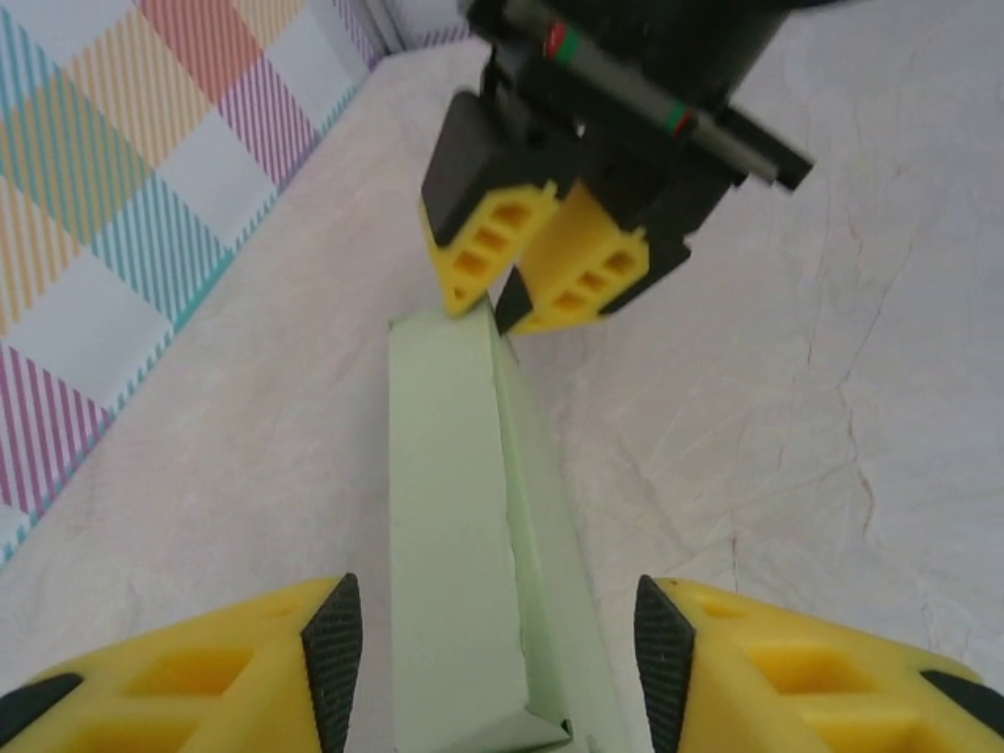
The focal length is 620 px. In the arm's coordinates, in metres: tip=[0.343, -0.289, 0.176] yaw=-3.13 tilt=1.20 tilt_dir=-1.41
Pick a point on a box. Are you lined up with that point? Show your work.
Box: pixel (455, 518)
Spot straight below the gripper: below the picture
Offset right in the picture ≈ -0.030 m
Offset up in the picture ≈ 0.047 m
Picture right, in the arm's axes = (cos(yaw), sin(yaw)) = (cos(-3.13), sin(-3.13)) = (-1.000, -0.012)
Picture up, in the arm's axes = (-sin(yaw), cos(yaw)) = (0.012, -1.000)
Move = offset right · picture right + offset up · picture up = -0.030 · (-1.000, -0.012) + 0.047 · (0.012, -1.000) = (0.031, -0.047) m
Target = tip + move = (0.343, -0.289) + (0.031, -0.047) = (0.374, -0.336) m
Distance to move = √(0.031² + (-0.047)²) = 0.056 m
Lined up (within 0.02 m)? 0.056 ≥ 0.02, so no
